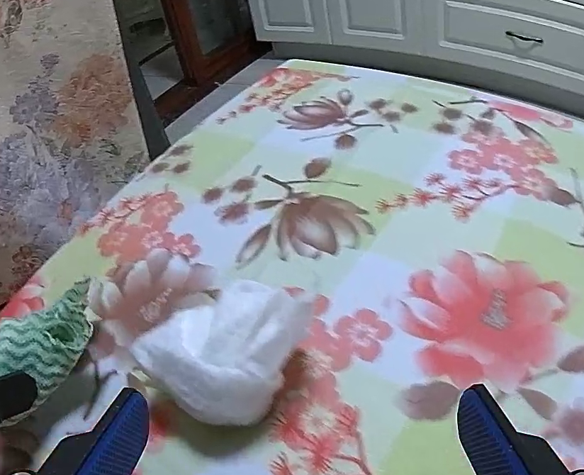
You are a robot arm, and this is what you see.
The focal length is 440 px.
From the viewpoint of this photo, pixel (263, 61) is 191.8 centimetres away.
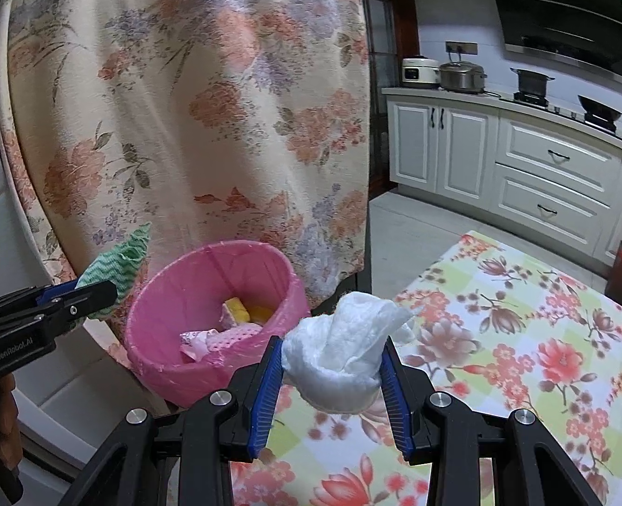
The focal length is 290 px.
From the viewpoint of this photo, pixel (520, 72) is 107.5 centimetres away.
